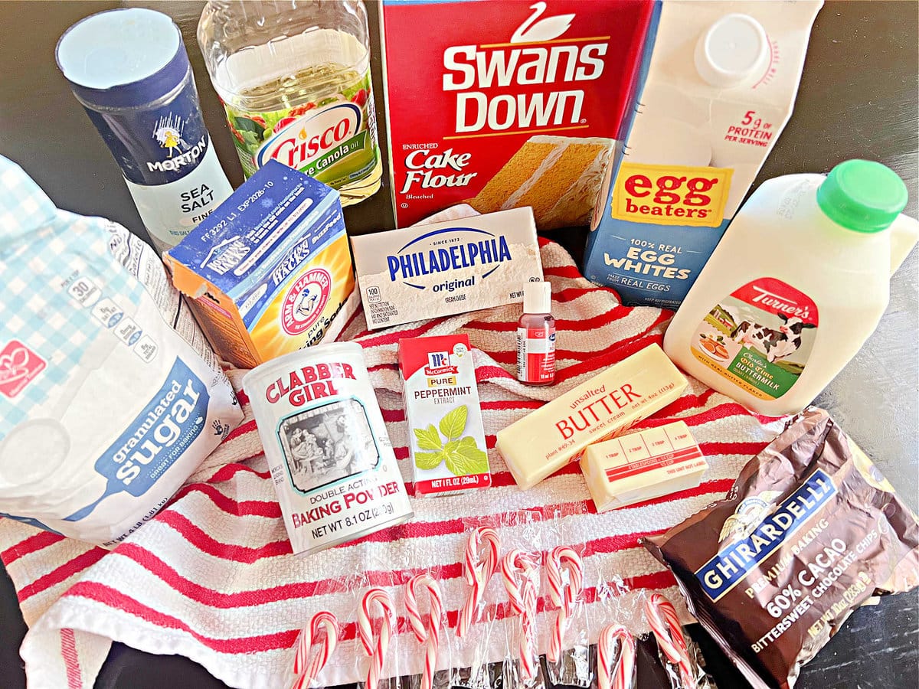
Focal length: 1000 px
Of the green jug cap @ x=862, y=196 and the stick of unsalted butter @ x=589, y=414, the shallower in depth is the green jug cap.
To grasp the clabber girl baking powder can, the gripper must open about 6.1 centimeters.
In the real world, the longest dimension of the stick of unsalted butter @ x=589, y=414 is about 10.7 centimeters.
